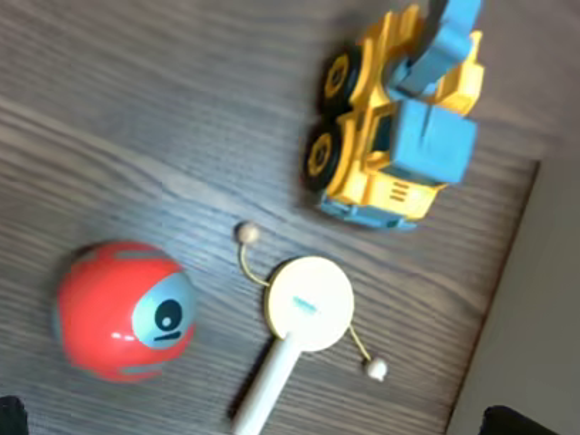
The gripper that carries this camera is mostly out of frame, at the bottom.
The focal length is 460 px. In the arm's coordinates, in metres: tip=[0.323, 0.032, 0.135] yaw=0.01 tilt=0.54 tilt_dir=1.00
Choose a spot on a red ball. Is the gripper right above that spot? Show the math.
Red ball: pixel (125, 293)
Where the gripper would land: (180, 339)
Offset right in the image: about -0.021 m
Offset up in the image: about 0.019 m
Image right, in the arm's axes = (cos(yaw), sin(yaw)) = (cos(0.01), sin(0.01)) = (1.000, 0.010)
Image up, in the arm's axes = (-sin(yaw), cos(yaw)) = (-0.010, 1.000)
Move = offset right * image right + offset up * image up = -0.021 * (1.000, 0.010) + 0.019 * (-0.010, 1.000) = (-0.021, 0.019) m
New position = tip + move = (0.323, 0.032) + (-0.021, 0.019) = (0.302, 0.051) m
Length of the move = sqrt((-0.021)^2 + 0.019^2) = 0.028 m
Lined up (within 0.02 m)? 0.028 >= 0.02, so no
